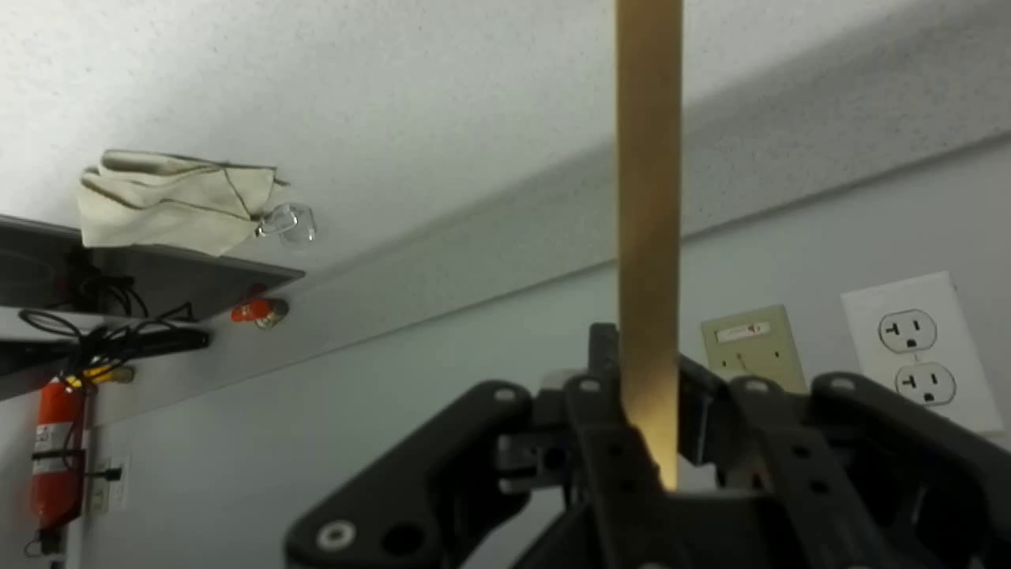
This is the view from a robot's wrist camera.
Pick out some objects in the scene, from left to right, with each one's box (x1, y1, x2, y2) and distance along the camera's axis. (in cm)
black cable: [18, 309, 177, 476], 91.3 cm
red fire extinguisher: [32, 379, 85, 534], 111.9 cm
white electrical outlet: [87, 458, 111, 515], 114.3 cm
white electrical outlet: [107, 455, 130, 511], 109.1 cm
beige wall switch plate: [701, 305, 808, 393], 47.0 cm
white electrical outlet: [842, 272, 1004, 433], 40.9 cm

